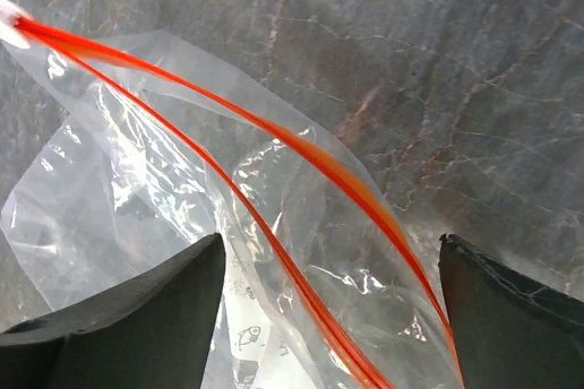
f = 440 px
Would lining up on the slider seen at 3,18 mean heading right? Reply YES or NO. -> NO
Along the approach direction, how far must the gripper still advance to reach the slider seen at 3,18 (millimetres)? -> Roughly 45 mm.
